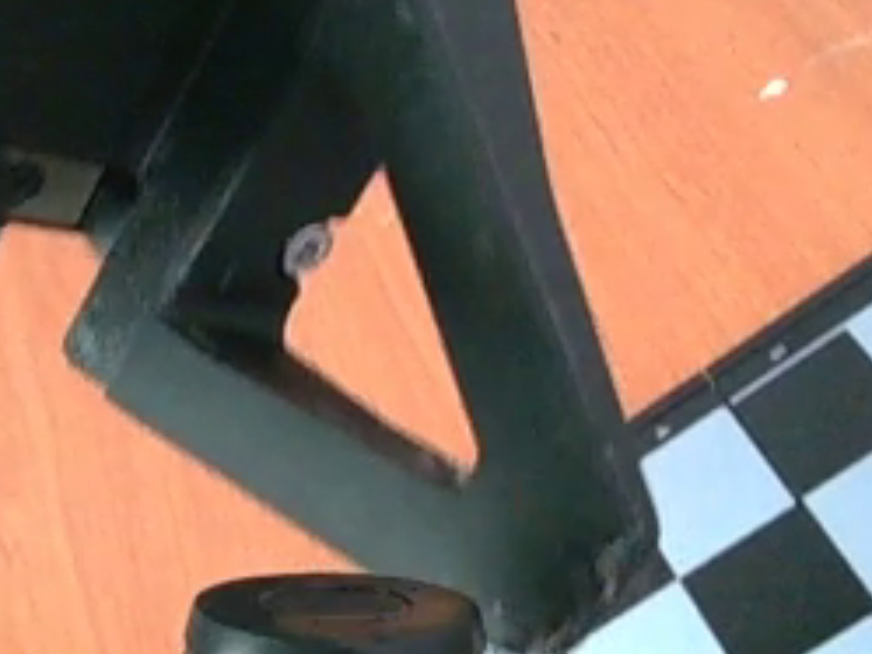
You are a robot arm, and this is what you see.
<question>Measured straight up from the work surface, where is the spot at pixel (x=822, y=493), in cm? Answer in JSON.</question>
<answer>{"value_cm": 1.7}</answer>
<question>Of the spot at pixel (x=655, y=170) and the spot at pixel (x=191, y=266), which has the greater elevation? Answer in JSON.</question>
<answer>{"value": "spot at pixel (x=191, y=266)"}</answer>
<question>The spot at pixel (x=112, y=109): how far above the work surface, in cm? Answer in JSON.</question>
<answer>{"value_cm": 22.6}</answer>
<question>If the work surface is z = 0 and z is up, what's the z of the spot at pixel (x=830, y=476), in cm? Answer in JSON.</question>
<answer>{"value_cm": 1.6}</answer>
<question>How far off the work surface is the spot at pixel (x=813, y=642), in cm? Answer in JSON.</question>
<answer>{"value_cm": 1.6}</answer>
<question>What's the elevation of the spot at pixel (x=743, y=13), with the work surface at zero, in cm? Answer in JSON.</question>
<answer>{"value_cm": 0.0}</answer>
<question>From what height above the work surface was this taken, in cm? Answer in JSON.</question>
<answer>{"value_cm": 30.3}</answer>
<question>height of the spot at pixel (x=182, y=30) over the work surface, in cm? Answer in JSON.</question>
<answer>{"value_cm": 22.8}</answer>
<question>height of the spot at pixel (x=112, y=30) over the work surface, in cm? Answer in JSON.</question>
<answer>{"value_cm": 23.4}</answer>
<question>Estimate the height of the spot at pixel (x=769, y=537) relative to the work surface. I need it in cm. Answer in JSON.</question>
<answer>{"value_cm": 1.6}</answer>
